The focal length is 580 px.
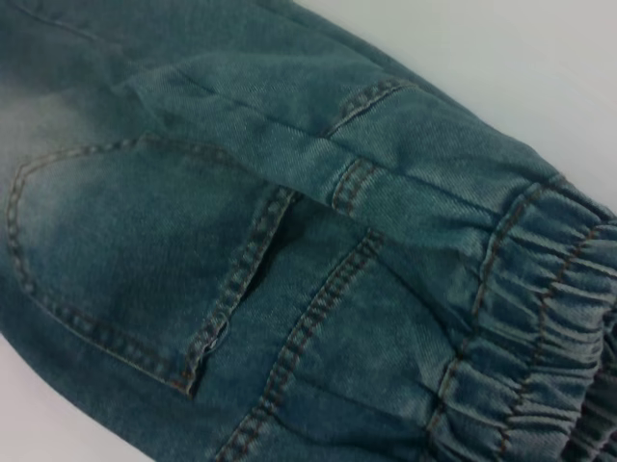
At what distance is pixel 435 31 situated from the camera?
0.300m

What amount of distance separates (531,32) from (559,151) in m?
0.068

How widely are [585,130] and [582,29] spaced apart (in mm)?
56

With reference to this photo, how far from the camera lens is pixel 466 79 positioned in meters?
0.285

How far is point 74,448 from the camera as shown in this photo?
256 mm

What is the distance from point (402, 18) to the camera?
1.003 feet

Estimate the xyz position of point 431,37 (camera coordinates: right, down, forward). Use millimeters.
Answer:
(59, -99, 299)

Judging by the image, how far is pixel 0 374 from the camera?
0.276m

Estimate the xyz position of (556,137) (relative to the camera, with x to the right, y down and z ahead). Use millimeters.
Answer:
(108, -43, 263)

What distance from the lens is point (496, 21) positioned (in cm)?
29.4

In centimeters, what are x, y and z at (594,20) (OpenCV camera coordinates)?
(13.3, -10.1, 28.1)

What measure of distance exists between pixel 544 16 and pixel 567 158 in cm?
8.0

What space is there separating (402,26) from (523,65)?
0.213ft

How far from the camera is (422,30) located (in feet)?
0.987

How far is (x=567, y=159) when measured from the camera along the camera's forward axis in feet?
0.844

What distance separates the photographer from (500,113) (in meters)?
0.273
